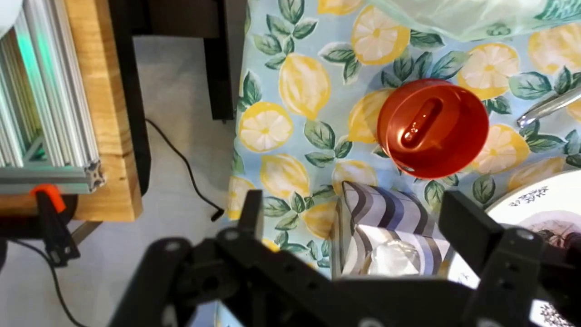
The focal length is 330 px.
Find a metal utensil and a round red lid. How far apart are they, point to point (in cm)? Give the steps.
Metal utensil: pixel (551, 106), depth: about 44.4 cm
Round red lid: pixel (459, 131), depth: about 44.0 cm
Offset in the image plane: about 12.9 cm
Depth offset = 44.4 - 44.0 = 0.4 cm
Distance = sqrt(offset in the image plane^2 + depth offset^2) = sqrt(12.9^2 + 0.4^2) = 12.9 cm
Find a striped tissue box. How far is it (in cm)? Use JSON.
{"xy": [386, 209], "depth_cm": 42.4}
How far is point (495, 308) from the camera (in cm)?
7.4
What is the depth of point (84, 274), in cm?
151.2
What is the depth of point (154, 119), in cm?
125.8
